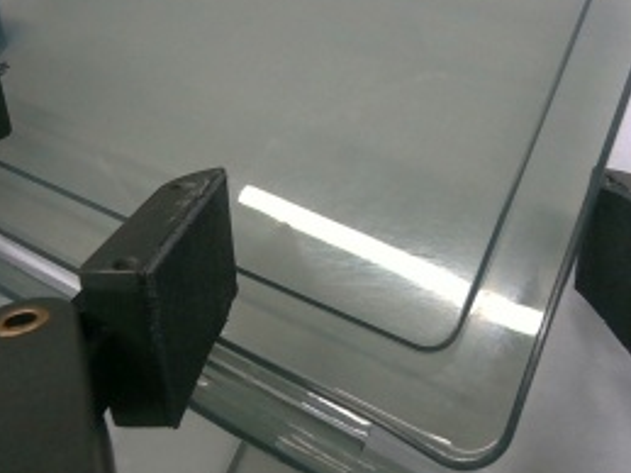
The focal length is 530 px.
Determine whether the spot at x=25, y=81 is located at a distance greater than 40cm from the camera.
no

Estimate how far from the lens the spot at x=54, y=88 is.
approximately 16.1cm

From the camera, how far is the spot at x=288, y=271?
approximately 11.5cm

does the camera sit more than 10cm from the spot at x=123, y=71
yes

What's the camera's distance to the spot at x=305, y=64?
approximately 14.3cm

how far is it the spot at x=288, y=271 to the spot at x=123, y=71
approximately 8.3cm

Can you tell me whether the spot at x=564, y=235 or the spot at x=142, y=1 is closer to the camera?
the spot at x=564, y=235

